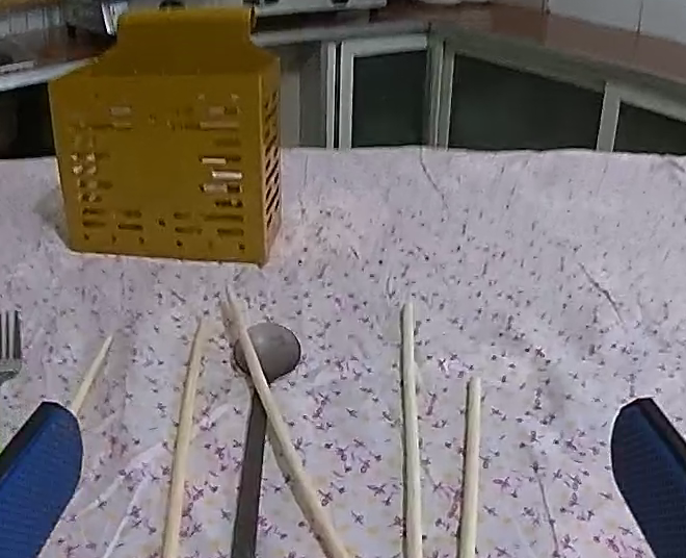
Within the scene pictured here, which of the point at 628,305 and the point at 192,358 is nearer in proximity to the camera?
the point at 192,358

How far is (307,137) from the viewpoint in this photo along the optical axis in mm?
1513

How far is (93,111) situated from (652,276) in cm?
40.7

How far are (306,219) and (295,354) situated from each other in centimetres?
17.9

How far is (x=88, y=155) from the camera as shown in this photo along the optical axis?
1.369ft

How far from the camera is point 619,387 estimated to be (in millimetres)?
325

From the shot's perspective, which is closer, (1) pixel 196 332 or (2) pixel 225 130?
(1) pixel 196 332

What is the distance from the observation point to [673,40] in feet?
5.05

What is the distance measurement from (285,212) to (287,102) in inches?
39.69

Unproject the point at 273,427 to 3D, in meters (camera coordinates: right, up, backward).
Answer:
(-0.032, -0.070, -0.296)

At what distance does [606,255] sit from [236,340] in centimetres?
27.7

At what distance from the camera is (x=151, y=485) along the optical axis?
26.7 cm

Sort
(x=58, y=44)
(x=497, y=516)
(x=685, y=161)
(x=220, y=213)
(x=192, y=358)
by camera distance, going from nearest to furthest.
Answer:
(x=497, y=516) < (x=192, y=358) < (x=220, y=213) < (x=685, y=161) < (x=58, y=44)

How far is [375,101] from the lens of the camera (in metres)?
1.53

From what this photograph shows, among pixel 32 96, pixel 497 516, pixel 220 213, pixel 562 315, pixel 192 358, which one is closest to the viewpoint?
pixel 497 516

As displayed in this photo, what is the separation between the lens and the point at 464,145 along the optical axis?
160.8 centimetres

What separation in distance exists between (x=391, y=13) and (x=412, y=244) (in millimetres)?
1272

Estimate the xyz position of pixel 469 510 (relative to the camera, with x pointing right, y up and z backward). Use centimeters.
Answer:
(5.3, -9.9, -25.8)

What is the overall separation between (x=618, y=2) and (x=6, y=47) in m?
1.65

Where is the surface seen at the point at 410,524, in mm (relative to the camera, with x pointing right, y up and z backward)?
(28, -102, -253)

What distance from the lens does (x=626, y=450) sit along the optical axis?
10.4 centimetres

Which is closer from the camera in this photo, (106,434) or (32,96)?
(106,434)

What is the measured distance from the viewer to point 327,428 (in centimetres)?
30.7
